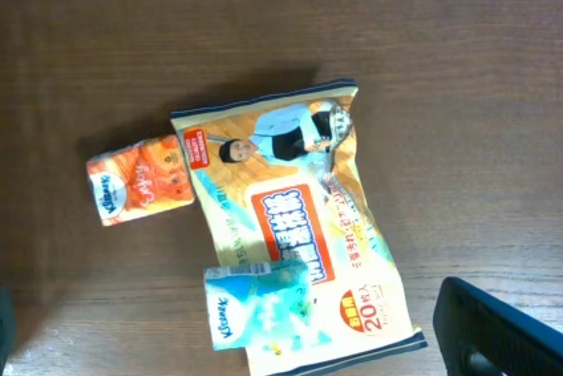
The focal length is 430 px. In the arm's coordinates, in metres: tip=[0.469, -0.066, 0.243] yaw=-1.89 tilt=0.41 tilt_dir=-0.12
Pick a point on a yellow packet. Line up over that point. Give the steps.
Yellow packet: pixel (268, 145)
Going straight down, the gripper lands at: (249, 182)
Gap right in the image ~ 0.013 m
Gap up in the image ~ 0.027 m
Image right, in the arm's axes = (cos(yaw), sin(yaw)) = (cos(-1.89), sin(-1.89)) = (-0.314, -0.949)
Image up, in the arm's axes = (-sin(yaw), cos(yaw)) = (0.949, -0.314)
Move = gap right * image right + gap up * image up = 0.013 * (-0.314, -0.949) + 0.027 * (0.949, -0.314) = (0.022, -0.021) m
Target = tip + move = (0.469, -0.066) + (0.022, -0.021) = (0.491, -0.087) m
Distance to move = sqrt(0.022**2 + (-0.021)**2) = 0.030 m
Lined up to begin with (within 0.02 m)? 0.030 >= 0.02, so no
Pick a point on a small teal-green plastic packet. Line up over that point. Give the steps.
Small teal-green plastic packet: pixel (256, 292)
Going straight down, the gripper lands at: (249, 182)
Gap right in the image ~ 0.006 m
Gap up in the image ~ -0.073 m
Image right, in the arm's axes = (cos(yaw), sin(yaw)) = (cos(-1.89), sin(-1.89)) = (-0.314, -0.949)
Image up, in the arm's axes = (-sin(yaw), cos(yaw)) = (0.949, -0.314)
Move = gap right * image right + gap up * image up = 0.006 * (-0.314, -0.949) + (-0.073) * (0.949, -0.314) = (-0.071, 0.017) m
Target = tip + move = (0.469, -0.066) + (-0.071, 0.017) = (0.398, -0.049) m
Distance to move = sqrt((-0.071)**2 + 0.017**2) = 0.073 m
Lined up to begin with (within 0.02 m)? 0.073 >= 0.02, so no
